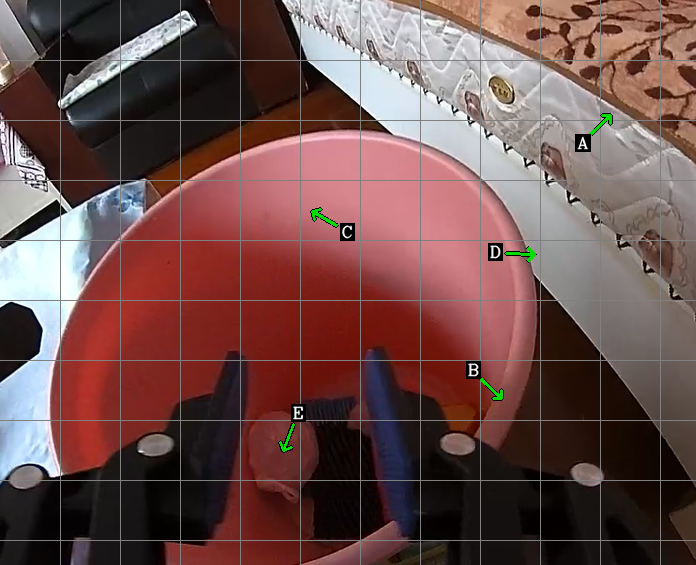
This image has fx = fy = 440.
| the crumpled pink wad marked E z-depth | 0.319 metres |
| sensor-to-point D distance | 0.597 metres |
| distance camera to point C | 0.260 metres |
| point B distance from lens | 0.120 metres |
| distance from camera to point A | 0.320 metres |
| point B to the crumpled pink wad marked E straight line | 0.239 metres |
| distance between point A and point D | 0.298 metres |
